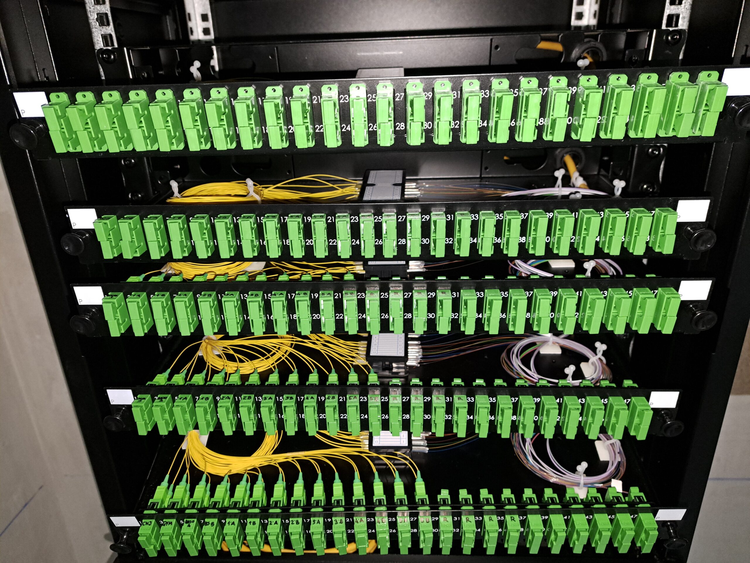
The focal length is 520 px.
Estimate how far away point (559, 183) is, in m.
0.445
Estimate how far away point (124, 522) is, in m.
0.403
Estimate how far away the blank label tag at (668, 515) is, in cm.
38.6
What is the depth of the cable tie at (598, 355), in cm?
46.0
